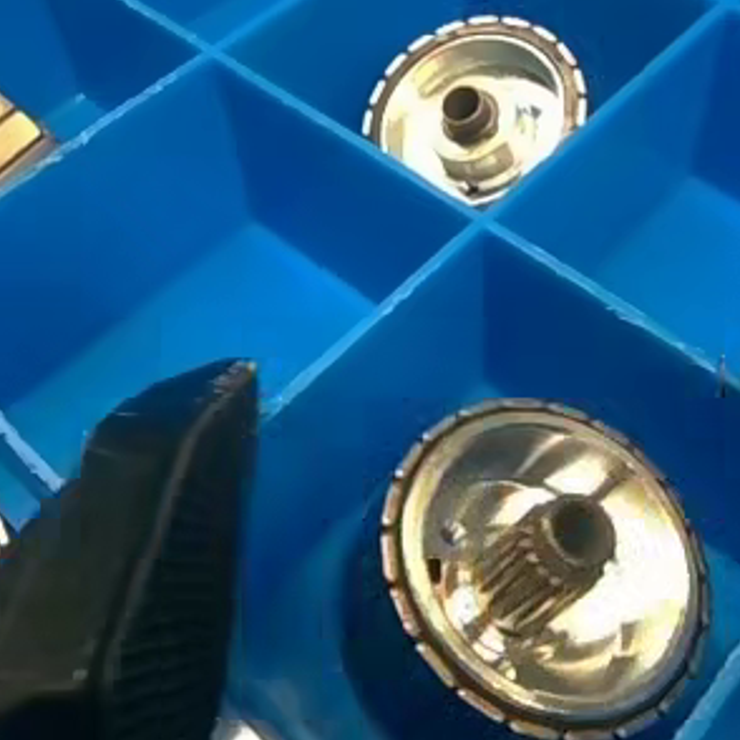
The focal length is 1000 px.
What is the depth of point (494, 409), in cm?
11.3
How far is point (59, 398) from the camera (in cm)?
14.9
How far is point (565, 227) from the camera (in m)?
0.14
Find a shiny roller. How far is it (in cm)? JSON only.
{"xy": [544, 567], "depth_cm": 10.1}
